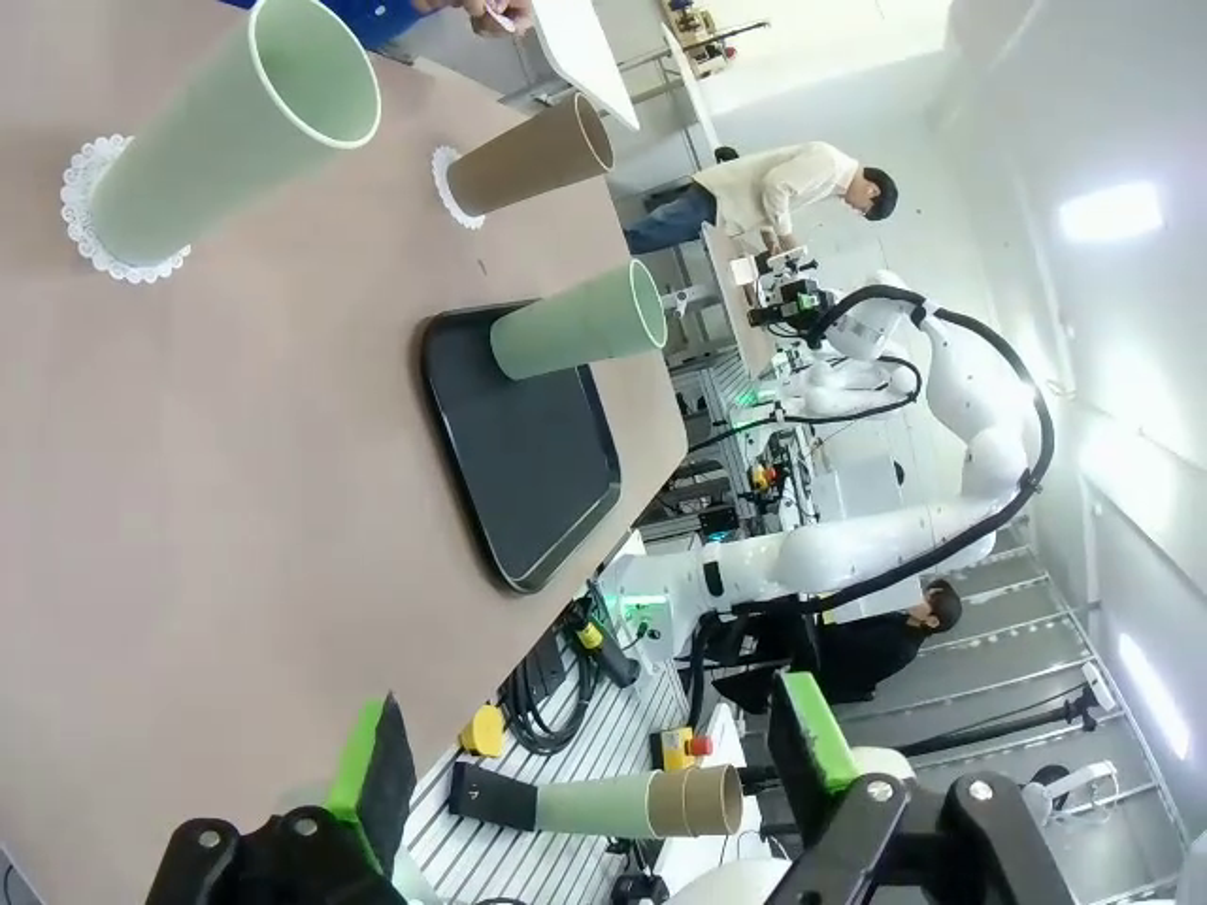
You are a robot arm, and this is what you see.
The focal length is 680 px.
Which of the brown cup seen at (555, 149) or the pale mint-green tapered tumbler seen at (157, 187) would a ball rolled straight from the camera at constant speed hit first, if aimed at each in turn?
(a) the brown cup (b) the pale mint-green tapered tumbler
b
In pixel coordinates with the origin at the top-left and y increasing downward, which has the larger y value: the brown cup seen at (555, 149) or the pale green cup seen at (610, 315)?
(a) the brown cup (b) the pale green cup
b
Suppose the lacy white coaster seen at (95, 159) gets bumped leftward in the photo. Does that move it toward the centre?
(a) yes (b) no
b
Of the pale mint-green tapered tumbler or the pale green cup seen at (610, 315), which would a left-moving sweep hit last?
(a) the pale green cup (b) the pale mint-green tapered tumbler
b
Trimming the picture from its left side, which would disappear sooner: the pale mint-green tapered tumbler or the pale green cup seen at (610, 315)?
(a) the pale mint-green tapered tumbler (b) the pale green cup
a
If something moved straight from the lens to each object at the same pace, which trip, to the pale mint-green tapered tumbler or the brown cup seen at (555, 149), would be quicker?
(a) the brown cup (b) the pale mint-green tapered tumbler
b
